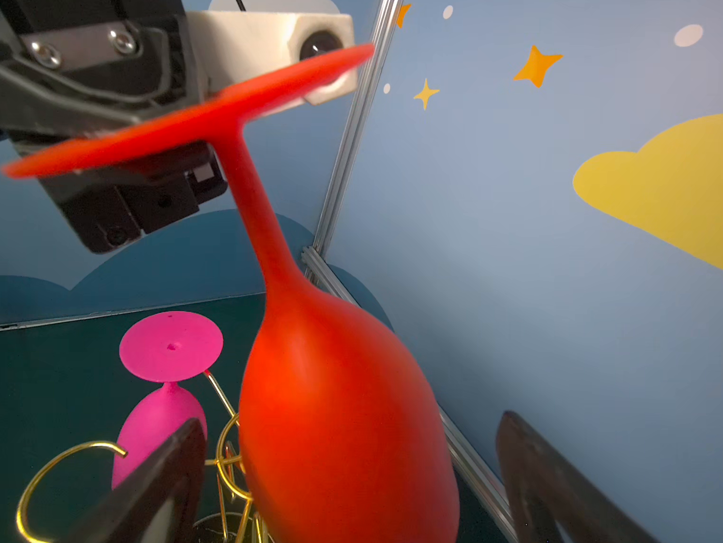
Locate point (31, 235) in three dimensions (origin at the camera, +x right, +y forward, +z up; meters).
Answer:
(-0.593, 0.536, 0.059)

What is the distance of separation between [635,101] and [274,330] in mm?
503

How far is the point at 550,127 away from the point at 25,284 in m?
0.937

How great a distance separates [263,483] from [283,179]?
72.2cm

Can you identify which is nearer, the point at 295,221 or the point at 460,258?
the point at 460,258

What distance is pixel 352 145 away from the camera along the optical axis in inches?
30.48

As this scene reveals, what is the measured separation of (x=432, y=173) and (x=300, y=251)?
0.435 metres

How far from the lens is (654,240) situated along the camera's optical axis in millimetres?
394

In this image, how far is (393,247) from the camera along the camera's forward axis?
710 millimetres

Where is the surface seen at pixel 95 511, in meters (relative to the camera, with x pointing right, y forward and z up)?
(-0.053, 0.064, -0.045)

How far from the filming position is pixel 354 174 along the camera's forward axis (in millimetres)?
791

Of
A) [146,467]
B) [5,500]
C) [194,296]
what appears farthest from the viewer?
[194,296]

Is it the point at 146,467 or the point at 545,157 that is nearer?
the point at 146,467

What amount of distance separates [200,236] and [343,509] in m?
0.730

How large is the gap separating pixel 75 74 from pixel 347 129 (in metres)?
0.732

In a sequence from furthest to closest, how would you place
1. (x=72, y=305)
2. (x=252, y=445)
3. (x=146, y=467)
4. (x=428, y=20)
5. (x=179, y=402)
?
(x=72, y=305), (x=428, y=20), (x=179, y=402), (x=252, y=445), (x=146, y=467)

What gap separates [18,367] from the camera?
49.7cm

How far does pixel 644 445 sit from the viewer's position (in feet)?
1.407

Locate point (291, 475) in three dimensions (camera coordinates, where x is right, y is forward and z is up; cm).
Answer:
(-2.0, 9.3, -5.4)

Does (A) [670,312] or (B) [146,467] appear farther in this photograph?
(A) [670,312]

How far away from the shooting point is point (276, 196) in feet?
2.501

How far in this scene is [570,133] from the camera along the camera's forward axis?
1.444ft

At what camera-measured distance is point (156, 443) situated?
0.272 m
